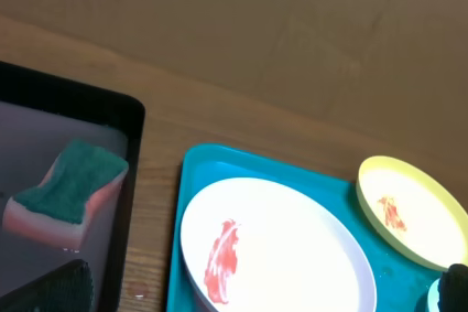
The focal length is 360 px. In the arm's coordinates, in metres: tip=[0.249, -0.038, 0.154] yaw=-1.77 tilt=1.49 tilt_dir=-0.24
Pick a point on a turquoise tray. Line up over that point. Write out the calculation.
Turquoise tray: at (214, 162)
Going straight down, the gripper lands: below the image
Offset right in the image ≈ 0.004 m
Offset up in the image ≈ 0.288 m
Image right, in the arm's axes = (cos(yaw), sin(yaw)) = (cos(-1.77), sin(-1.77)) = (-0.198, -0.980)
Image up, in the arm's axes = (-sin(yaw), cos(yaw)) = (0.980, -0.198)
Move = offset right * image right + offset up * image up = 0.004 * (-0.198, -0.980) + 0.288 * (0.980, -0.198) = (0.281, -0.061) m
Target = tip + move = (0.249, -0.038) + (0.281, -0.061) = (0.530, -0.099) m
Distance to move = sqrt(0.281^2 + (-0.061)^2) = 0.288 m
Lined up already (within 0.02 m)? 0.288 >= 0.02, so no
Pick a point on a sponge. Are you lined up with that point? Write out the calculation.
Sponge: at (50, 212)
Going straight down, the gripper lands: below the image
Offset right in the image ≈ -0.101 m
Offset up in the image ≈ 0.123 m
Image right, in the arm's axes = (cos(yaw), sin(yaw)) = (cos(-1.77), sin(-1.77)) = (-0.198, -0.980)
Image up, in the arm's axes = (-sin(yaw), cos(yaw)) = (0.980, -0.198)
Move = offset right * image right + offset up * image up = -0.101 * (-0.198, -0.980) + 0.123 * (0.980, -0.198) = (0.141, 0.075) m
Target = tip + move = (0.249, -0.038) + (0.141, 0.075) = (0.390, 0.037) m
Distance to move = sqrt(0.141^2 + 0.075^2) = 0.160 m
Lined up (within 0.02 m)? 0.160 >= 0.02, so no
